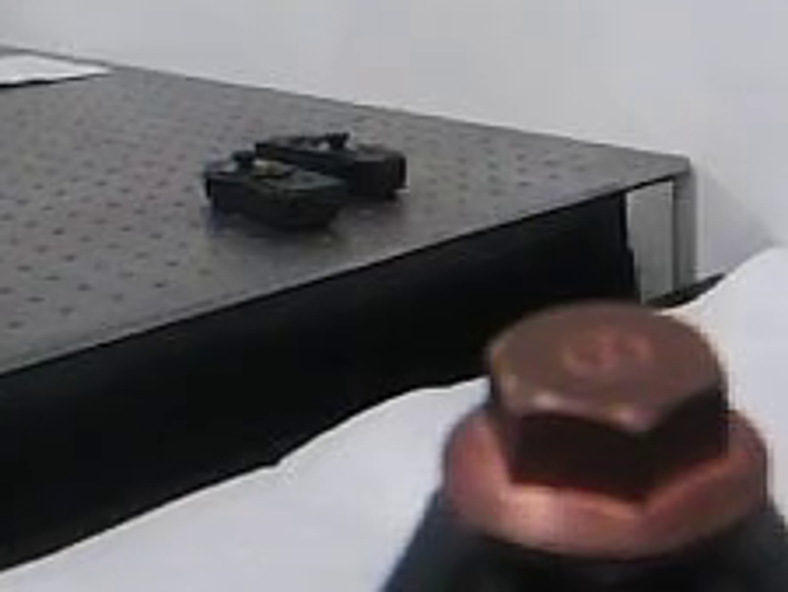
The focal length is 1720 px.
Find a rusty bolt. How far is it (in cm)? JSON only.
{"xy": [604, 450], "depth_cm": 9.2}
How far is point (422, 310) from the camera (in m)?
0.87
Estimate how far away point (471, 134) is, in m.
1.11
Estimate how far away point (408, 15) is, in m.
1.16
